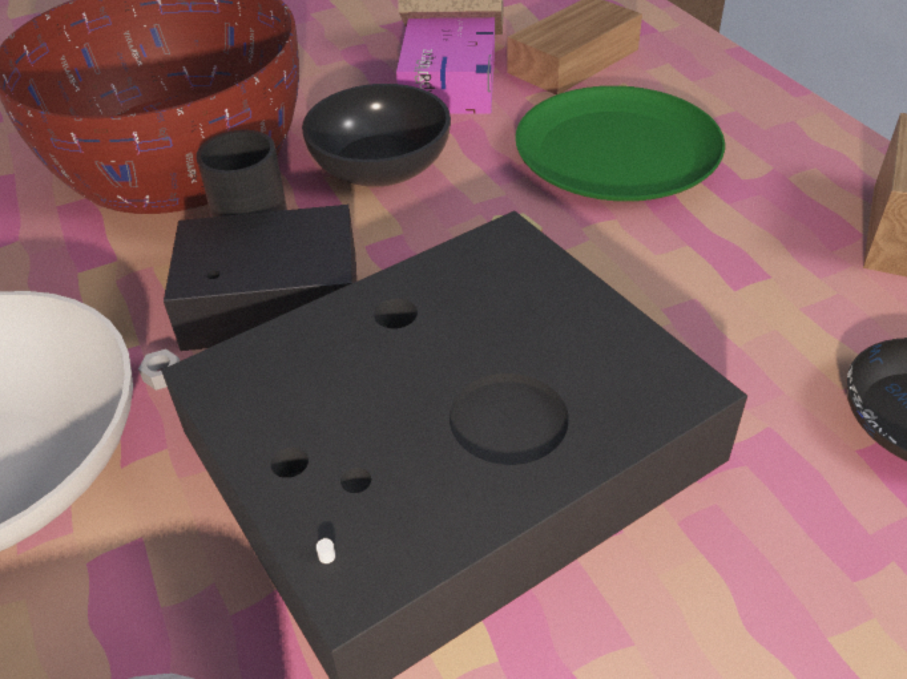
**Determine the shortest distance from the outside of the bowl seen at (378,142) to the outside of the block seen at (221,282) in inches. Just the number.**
2.0

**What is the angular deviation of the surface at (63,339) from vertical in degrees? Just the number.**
39

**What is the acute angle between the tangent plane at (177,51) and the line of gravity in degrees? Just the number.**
18

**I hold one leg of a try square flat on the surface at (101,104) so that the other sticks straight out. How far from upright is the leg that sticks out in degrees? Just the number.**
62

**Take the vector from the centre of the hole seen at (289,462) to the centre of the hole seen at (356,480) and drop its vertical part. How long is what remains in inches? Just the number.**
1.2

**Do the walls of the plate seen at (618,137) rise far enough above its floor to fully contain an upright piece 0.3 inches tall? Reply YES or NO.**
YES

